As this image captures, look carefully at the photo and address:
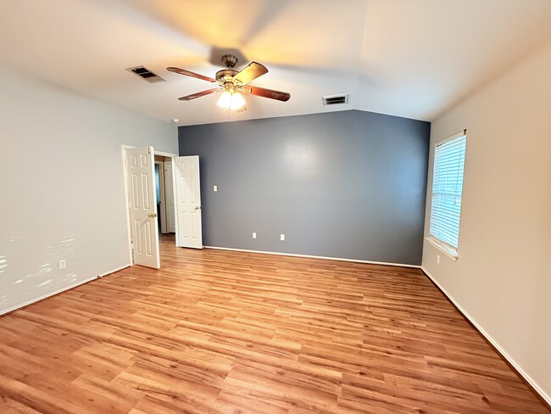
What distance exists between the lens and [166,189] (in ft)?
21.1

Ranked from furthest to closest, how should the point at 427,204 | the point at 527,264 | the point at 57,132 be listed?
the point at 427,204
the point at 57,132
the point at 527,264

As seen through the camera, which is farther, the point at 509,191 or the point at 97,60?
the point at 97,60

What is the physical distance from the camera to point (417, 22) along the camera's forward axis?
161 centimetres

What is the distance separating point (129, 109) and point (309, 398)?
4.66 metres

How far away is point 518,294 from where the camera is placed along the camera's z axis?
1.77m

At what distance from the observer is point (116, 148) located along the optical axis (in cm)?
369

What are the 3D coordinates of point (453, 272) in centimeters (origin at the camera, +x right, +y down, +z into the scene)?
(221, 82, 279)

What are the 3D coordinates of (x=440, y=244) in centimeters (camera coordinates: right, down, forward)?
(237, 54, 323)

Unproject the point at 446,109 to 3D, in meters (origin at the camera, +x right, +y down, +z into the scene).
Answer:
(2.31, -1.31, 3.04)

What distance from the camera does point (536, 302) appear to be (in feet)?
5.27

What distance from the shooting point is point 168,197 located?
641 centimetres

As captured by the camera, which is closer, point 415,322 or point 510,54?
point 510,54

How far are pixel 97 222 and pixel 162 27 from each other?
9.73 feet

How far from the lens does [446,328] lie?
7.45ft

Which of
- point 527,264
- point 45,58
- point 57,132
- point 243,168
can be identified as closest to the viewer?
point 527,264

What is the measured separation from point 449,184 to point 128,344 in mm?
4115

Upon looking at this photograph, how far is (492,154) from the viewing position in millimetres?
2125

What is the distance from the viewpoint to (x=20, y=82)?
2.56m

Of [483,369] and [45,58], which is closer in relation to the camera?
[483,369]

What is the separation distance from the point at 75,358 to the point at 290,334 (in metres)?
1.83

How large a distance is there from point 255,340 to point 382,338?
46.8 inches

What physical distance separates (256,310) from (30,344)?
2.07 meters
